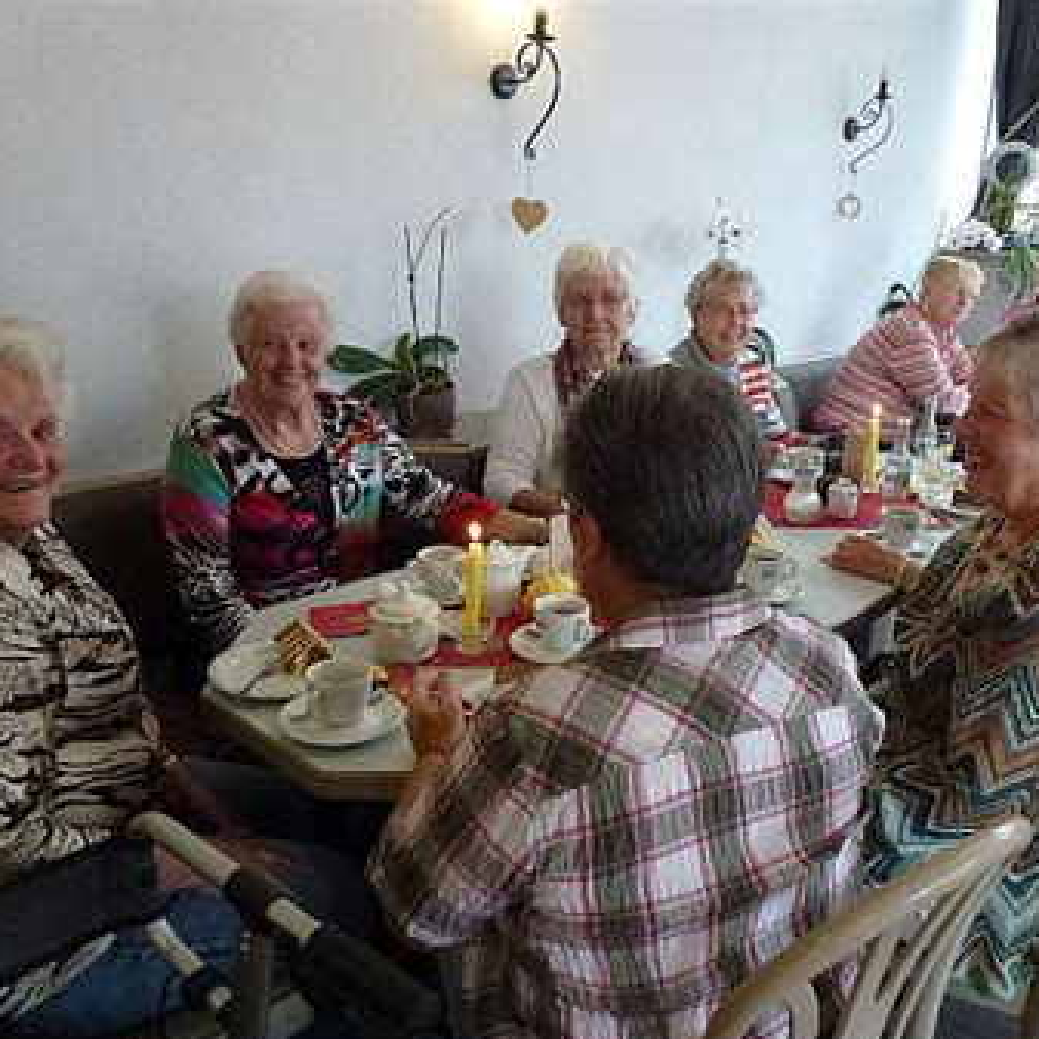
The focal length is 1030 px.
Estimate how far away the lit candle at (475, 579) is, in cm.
161.4
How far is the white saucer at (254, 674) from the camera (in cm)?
149.0
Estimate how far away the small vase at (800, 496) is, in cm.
231.2
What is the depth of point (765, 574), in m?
1.824
